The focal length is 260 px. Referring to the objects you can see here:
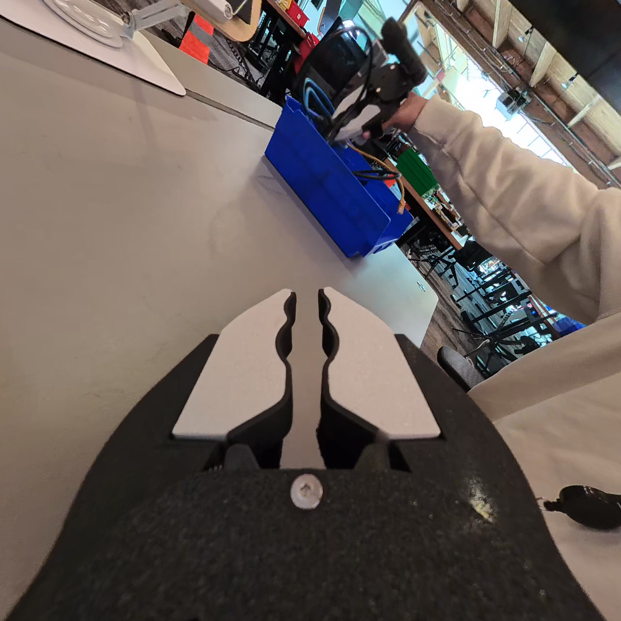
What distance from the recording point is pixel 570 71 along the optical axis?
409.0 centimetres

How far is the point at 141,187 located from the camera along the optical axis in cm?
25.7

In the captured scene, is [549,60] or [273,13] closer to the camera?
[273,13]

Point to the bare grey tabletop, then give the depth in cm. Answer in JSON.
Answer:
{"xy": [101, 235], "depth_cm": 20.3}

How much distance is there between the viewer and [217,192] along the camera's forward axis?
336mm

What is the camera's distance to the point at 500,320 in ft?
13.722

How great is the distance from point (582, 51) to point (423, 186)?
10.160 feet

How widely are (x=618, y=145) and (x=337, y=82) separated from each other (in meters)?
5.395

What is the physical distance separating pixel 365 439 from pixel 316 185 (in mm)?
474

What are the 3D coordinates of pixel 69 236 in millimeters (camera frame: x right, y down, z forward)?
(-173, -53, 187)

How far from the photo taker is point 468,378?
49.5cm

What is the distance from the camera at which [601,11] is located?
8.232 ft

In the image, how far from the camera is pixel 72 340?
0.510 ft

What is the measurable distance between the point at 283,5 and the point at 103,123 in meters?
3.287

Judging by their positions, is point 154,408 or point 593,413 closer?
point 154,408

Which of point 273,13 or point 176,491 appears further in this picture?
point 273,13

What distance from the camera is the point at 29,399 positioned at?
0.131 meters

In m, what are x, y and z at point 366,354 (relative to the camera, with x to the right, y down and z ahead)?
(0.019, 0.014, 0.086)
